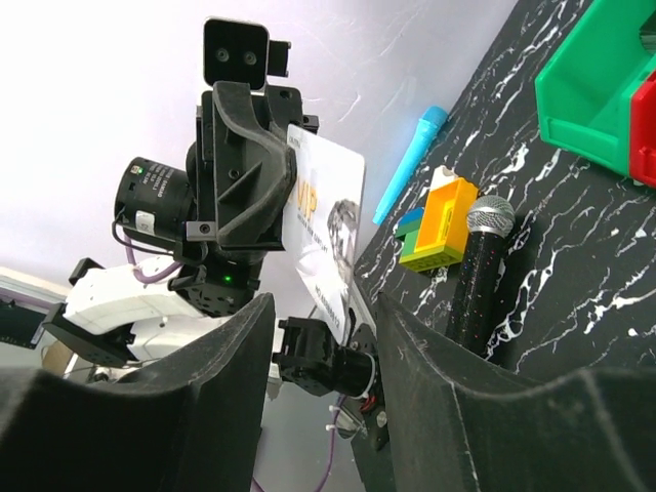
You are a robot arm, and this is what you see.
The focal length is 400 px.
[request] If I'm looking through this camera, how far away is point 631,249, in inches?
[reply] about 12.7 inches
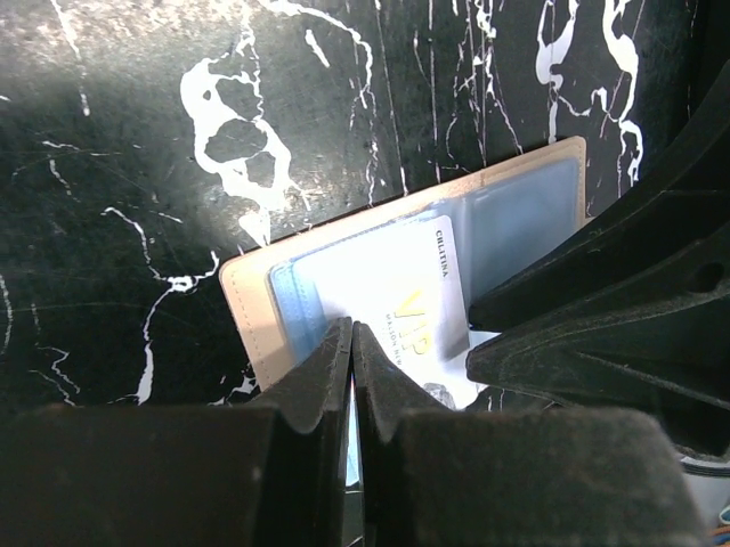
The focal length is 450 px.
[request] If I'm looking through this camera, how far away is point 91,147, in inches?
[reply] about 4.3 inches
